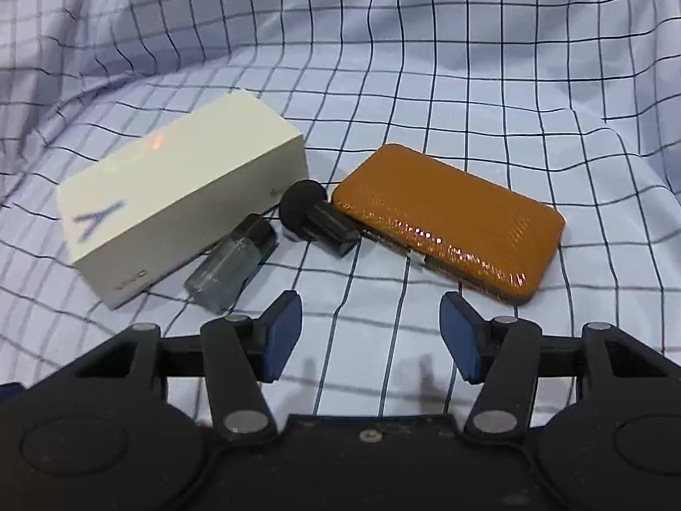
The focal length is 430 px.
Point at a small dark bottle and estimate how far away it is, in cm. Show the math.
Pixel: (231, 259)
Edges: (213, 248), (254, 277)
Size in the image = √((254 − 213)² + (277 − 248)²) = 50 px
Real size ≈ 3.2 cm
Distance from the camera = focal length × real size ÷ size in the image = 430 × 3.2 ÷ 50 = 27.5 cm
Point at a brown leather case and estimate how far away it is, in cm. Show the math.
Pixel: (447, 225)
Edges: (346, 177), (550, 264)
Size in the image = √((550 − 346)² + (264 − 177)²) = 222 px
Real size ≈ 14.9 cm
Distance from the camera = focal length × real size ÷ size in the image = 430 × 14.9 ÷ 222 = 28.9 cm
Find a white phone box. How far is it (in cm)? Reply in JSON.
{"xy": [180, 191], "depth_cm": 25.1}
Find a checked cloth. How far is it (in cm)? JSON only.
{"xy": [420, 20], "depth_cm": 40.5}
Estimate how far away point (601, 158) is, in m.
0.309
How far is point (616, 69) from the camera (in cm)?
34.7
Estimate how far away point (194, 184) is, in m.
0.256
